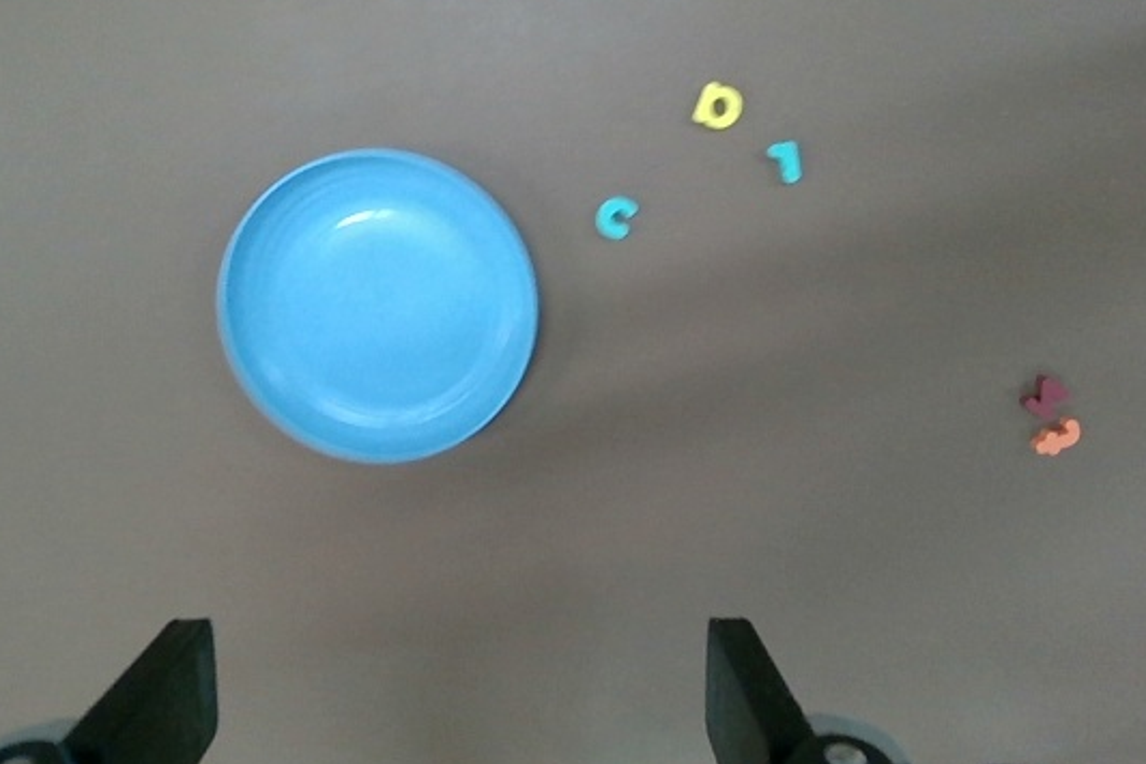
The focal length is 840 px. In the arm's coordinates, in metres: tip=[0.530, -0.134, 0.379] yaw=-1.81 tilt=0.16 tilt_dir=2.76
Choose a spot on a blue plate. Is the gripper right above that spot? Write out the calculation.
Blue plate: pixel (379, 306)
Spot straight below the gripper: (512, 278)
Error right in the image ≈ -0.086 m
Error up in the image ≈ -0.019 m
Image right, in the arm's axes = (cos(yaw), sin(yaw)) = (cos(-1.81), sin(-1.81)) = (-0.237, -0.972)
Image up, in the arm's axes = (-sin(yaw), cos(yaw)) = (0.972, -0.237)
Move = error right × image right + error up × image up = -0.086 × (-0.237, -0.972) + (-0.019) × (0.972, -0.237) = (0.002, 0.088) m
New position = tip + move = (0.530, -0.134) + (0.002, 0.088) = (0.532, -0.046) m
Length of the move = √(0.002² + 0.088²) = 0.088 m
Lined up (within 0.02 m)? 0.088 ≥ 0.02, so no
